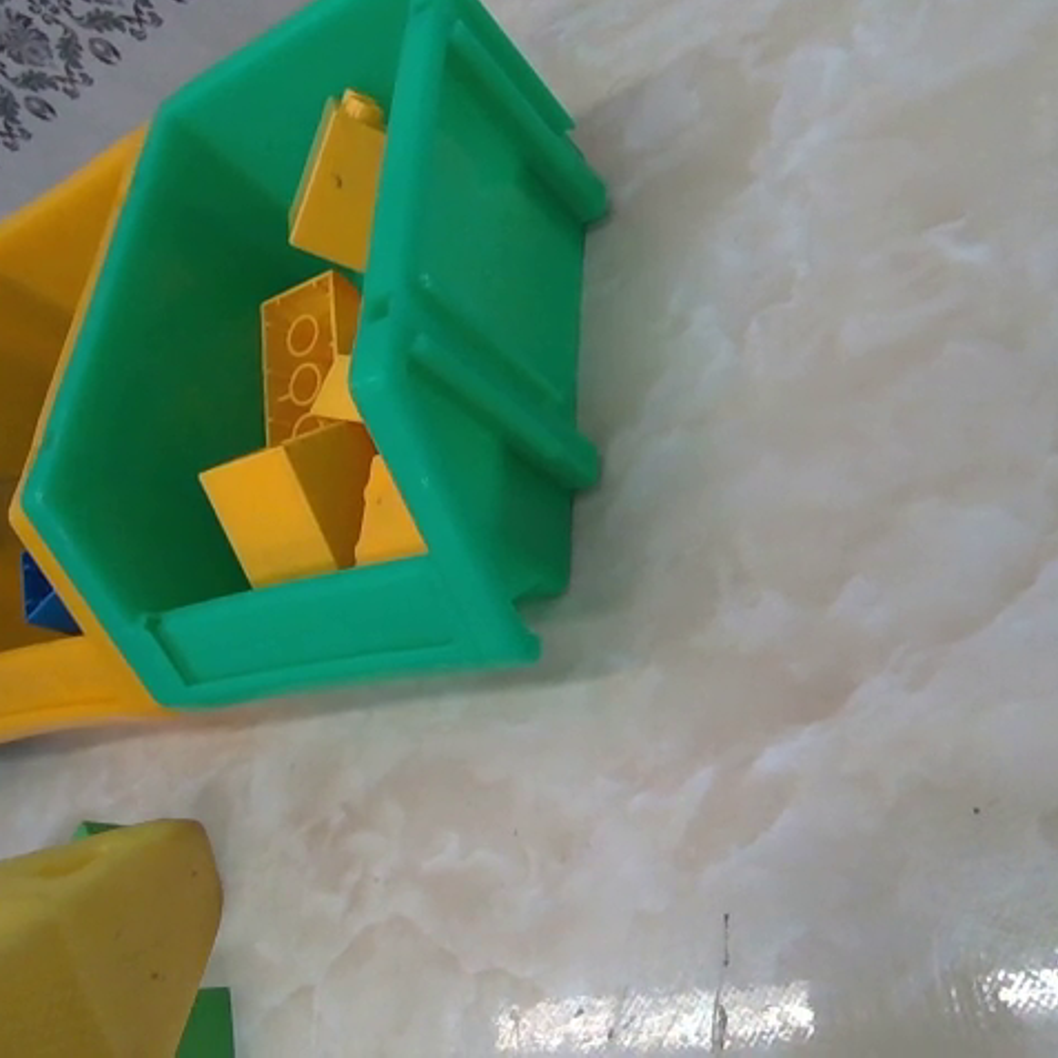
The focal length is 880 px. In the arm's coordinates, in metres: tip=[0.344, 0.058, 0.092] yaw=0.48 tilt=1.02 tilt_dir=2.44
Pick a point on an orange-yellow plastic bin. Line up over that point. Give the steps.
Orange-yellow plastic bin: at (12, 679)
Spot straight below the gripper: (884, 903)
Error right in the picture ≈ -0.245 m
Error up in the picture ≈ 0.069 m
Picture right, in the arm's axes = (cos(yaw), sin(yaw)) = (cos(0.48), sin(0.48)) = (0.887, 0.462)
Picture up, in the arm's axes = (-sin(yaw), cos(yaw)) = (-0.462, 0.887)
Move = error right × picture right + error up × picture up = -0.245 × (0.887, 0.462) + 0.069 × (-0.462, 0.887) = (-0.249, -0.052) m
Goal = tip + move = (0.344, 0.058) + (-0.249, -0.052) = (0.095, 0.006) m
Length of the move = √((-0.249)² + (-0.052)²) = 0.254 m
Already lined up (within 0.02 m)? 0.254 ≥ 0.02, so no
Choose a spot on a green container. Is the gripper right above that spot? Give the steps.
Green container: at (491, 198)
Spot straight below the gripper: (884, 903)
Error right in the picture ≈ -0.057 m
Error up in the picture ≈ 0.155 m
Picture right, in the arm's axes = (cos(yaw), sin(yaw)) = (cos(0.48), sin(0.48)) = (0.887, 0.462)
Picture up, in the arm's axes = (-sin(yaw), cos(yaw)) = (-0.462, 0.887)
Move = error right × picture right + error up × picture up = -0.057 × (0.887, 0.462) + 0.155 × (-0.462, 0.887) = (-0.122, 0.111) m
Goal = tip + move = (0.344, 0.058) + (-0.122, 0.111) = (0.222, 0.169) m
Length of the move = √((-0.122)² + 0.111²) = 0.165 m
Lined up (within 0.02 m)? 0.165 ≥ 0.02, so no
